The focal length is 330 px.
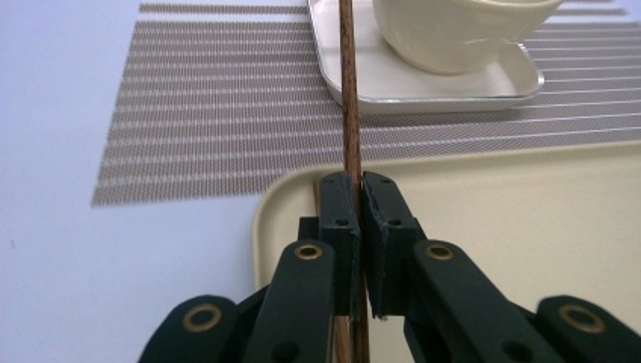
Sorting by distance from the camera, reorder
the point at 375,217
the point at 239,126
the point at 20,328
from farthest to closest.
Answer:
the point at 239,126 > the point at 20,328 > the point at 375,217

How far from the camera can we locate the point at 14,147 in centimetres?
16.8

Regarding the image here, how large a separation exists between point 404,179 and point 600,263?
0.348 ft

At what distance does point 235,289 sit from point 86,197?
0.09 metres

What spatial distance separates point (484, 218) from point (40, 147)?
0.770ft

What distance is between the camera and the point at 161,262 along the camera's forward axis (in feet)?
0.47

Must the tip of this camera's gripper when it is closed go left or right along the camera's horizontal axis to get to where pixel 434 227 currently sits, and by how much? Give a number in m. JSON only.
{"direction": "right", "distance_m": 0.047}

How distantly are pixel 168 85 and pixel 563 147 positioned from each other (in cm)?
24.0

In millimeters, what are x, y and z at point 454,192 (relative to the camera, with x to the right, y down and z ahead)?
(72, 6, 178)

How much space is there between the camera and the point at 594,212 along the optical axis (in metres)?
0.18

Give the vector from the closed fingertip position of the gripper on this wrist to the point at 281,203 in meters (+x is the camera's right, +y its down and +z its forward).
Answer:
(-0.029, 0.003, 0.046)

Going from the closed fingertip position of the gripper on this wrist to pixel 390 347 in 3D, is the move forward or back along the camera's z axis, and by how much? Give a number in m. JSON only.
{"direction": "forward", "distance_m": 0.018}

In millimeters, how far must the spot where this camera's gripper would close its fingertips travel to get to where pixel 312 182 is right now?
55

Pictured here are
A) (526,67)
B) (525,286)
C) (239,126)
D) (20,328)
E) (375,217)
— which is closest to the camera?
(375,217)

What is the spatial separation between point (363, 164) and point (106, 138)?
139 mm

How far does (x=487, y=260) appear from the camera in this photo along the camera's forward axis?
6.23 inches

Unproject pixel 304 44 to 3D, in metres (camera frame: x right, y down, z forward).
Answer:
(-0.013, -0.100, 0.240)

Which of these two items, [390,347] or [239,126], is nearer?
[390,347]

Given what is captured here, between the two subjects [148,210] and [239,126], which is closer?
[148,210]

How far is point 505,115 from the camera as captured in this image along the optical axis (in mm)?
220

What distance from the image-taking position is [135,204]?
157 millimetres

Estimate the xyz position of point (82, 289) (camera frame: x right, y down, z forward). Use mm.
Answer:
(-99, 45, 134)

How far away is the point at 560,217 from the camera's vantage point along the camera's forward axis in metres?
0.18

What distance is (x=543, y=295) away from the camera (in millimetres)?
152

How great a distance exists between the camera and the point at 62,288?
0.13m

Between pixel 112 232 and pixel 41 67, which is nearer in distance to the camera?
pixel 112 232
